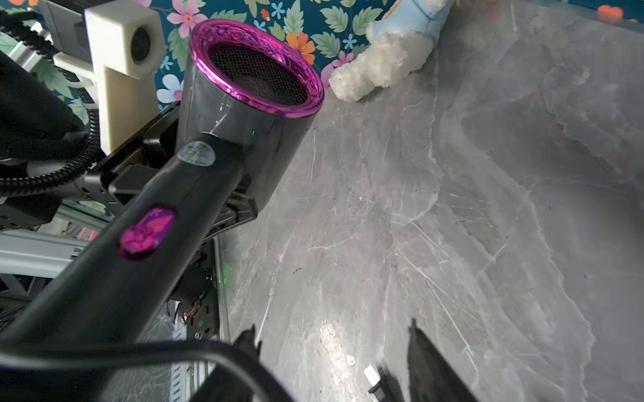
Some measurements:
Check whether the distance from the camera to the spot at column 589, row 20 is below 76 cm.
yep
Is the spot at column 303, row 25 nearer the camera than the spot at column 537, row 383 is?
nope
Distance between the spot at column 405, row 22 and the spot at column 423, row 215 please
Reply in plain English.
Just about 29.3 cm.
